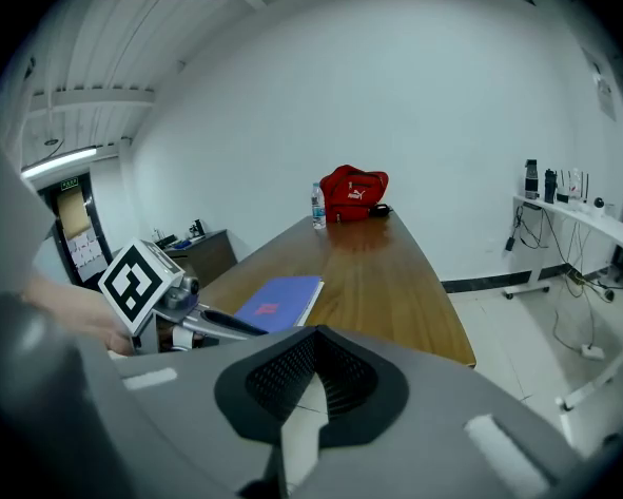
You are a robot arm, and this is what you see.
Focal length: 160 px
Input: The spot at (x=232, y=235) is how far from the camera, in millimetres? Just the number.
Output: 1462
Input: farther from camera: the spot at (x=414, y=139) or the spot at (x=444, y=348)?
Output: spot at (x=414, y=139)
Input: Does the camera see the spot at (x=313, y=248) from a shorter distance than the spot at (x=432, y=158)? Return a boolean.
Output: true
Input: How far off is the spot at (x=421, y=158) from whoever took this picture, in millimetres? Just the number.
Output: 734
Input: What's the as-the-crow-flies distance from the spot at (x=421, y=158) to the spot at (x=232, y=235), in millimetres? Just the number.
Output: 1617
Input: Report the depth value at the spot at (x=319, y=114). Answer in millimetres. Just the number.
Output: 811
